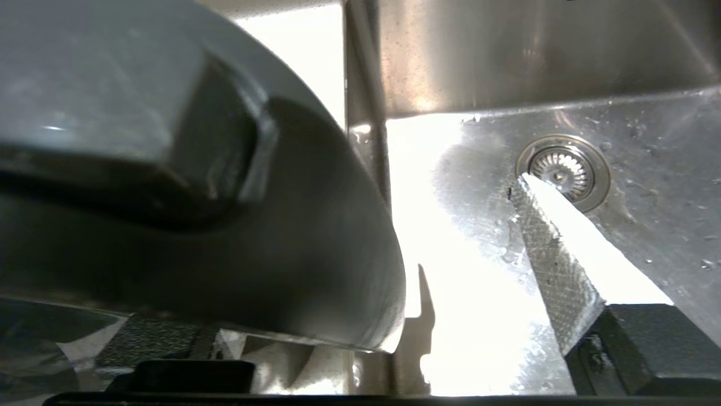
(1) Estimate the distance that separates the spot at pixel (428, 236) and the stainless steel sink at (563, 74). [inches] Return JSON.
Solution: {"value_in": 10}
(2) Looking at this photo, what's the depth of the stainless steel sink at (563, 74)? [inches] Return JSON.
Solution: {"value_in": 18}
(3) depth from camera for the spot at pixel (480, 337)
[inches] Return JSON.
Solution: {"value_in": 17}
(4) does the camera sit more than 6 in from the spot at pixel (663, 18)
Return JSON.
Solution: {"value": true}
